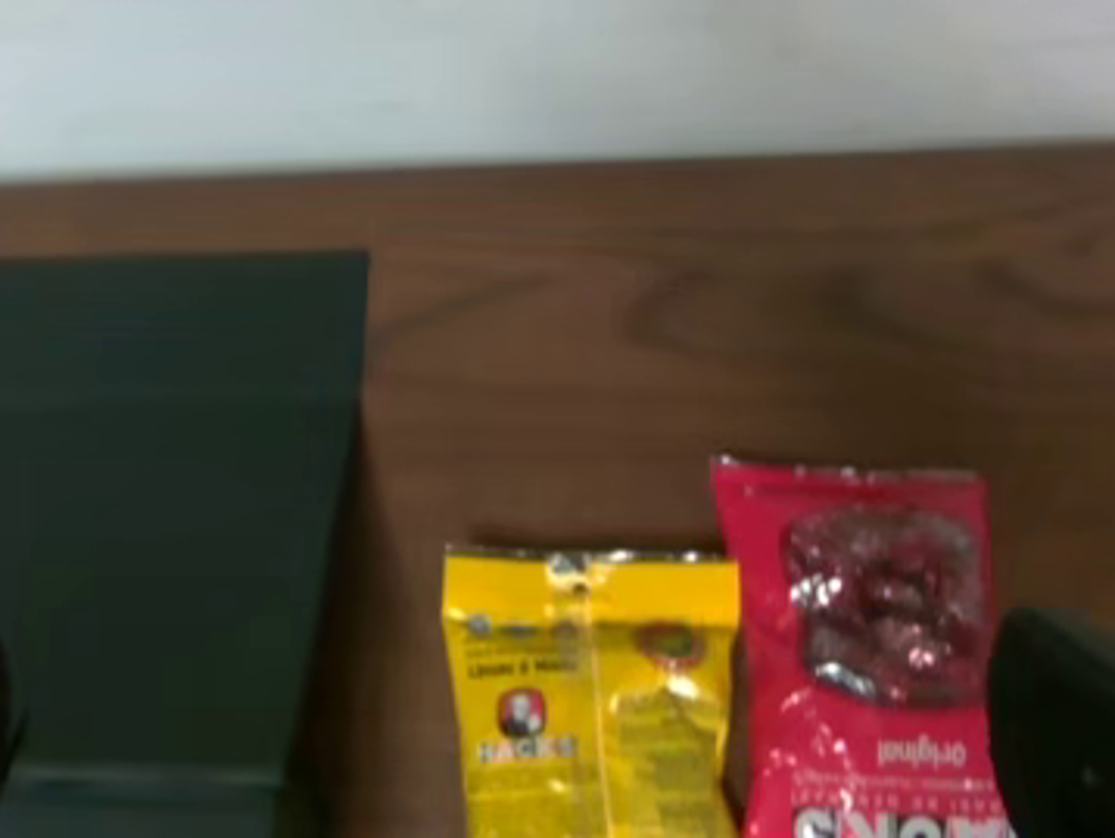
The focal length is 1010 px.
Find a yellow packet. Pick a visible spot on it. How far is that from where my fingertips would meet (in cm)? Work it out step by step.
Where the fingertips would meet: at (480, 687), depth ≈ 9.5 cm
Yellow packet: at (587, 633), depth ≈ 37.9 cm
Ahead = object depth − fingertip depth = 37.9 − 9.5 = 28.4 cm
Right of the fingertips ≈ 3.9 cm
Down from the fingertips ≈ 8.4 cm
Distance = √(ahead² + right² + down²) = √(28.4² + 3.9² + 8.4²) = 29.9 cm
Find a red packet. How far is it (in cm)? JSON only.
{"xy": [854, 543], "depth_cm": 38.4}
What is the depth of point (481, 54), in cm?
48.1
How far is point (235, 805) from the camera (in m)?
0.309
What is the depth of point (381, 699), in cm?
39.6
